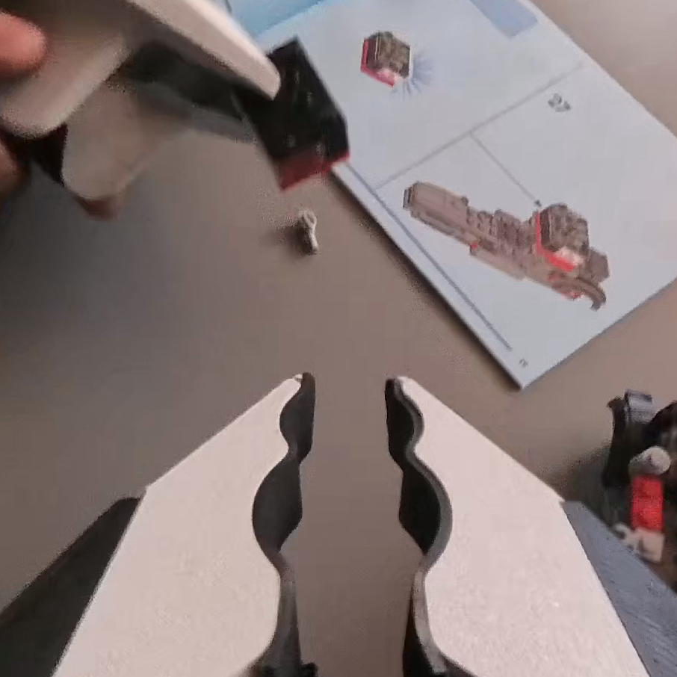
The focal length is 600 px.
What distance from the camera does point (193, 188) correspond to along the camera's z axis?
0.260m

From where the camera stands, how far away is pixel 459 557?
0.266 feet

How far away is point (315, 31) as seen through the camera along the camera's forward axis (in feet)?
0.968

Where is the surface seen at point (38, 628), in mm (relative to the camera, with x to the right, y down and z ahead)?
(-37, 36, 70)

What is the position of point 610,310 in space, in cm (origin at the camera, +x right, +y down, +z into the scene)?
(10.3, -0.8, 22.8)

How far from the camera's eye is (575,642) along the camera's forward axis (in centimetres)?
6.7

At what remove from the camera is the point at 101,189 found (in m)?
0.215

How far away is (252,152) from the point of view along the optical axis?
268 mm

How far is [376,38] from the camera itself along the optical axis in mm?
293

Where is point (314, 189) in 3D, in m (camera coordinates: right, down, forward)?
(-0.009, -0.056, 0.258)

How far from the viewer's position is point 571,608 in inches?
2.85

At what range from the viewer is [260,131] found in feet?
0.613
